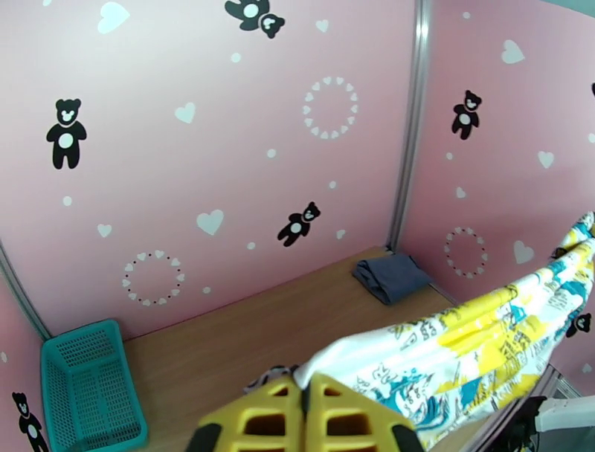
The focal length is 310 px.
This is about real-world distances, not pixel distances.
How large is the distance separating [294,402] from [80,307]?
795 mm

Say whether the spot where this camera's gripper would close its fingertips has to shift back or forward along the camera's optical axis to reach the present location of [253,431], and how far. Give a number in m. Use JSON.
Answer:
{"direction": "back", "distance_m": 0.019}

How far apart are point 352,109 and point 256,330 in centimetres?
63.8

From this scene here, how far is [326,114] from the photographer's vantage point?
74.9 centimetres

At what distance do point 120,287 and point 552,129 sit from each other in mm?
1122

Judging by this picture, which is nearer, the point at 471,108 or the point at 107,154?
the point at 107,154

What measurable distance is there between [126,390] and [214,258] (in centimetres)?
42.5

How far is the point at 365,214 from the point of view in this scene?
1013mm

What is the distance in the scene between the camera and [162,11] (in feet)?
1.409

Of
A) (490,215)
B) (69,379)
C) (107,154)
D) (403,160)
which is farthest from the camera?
(403,160)

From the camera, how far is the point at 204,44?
0.516 m

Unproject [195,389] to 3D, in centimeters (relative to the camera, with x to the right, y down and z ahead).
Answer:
(-24.5, 36.7, 62.7)

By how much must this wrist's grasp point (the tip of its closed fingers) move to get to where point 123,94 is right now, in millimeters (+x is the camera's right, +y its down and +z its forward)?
(-345, -312, 390)

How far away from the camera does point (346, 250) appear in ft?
3.434

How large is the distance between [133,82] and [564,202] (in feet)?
3.245

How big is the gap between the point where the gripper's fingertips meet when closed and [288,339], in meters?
0.720

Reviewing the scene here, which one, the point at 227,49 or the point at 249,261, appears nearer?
the point at 227,49

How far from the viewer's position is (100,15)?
36.2 cm

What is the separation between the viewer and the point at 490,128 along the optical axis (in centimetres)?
67.8

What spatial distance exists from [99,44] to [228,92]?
0.307m

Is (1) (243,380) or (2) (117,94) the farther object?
(1) (243,380)

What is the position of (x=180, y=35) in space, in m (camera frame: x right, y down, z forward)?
(-0.235, -0.382, 0.479)

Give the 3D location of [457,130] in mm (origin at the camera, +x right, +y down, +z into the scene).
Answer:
(448, -290, 776)

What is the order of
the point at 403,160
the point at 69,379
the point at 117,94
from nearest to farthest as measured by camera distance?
1. the point at 117,94
2. the point at 69,379
3. the point at 403,160

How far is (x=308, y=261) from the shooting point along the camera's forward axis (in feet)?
3.197

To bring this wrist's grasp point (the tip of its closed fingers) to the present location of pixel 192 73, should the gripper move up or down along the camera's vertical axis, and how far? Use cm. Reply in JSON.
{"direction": "up", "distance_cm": 36.3}

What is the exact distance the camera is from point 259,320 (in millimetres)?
821
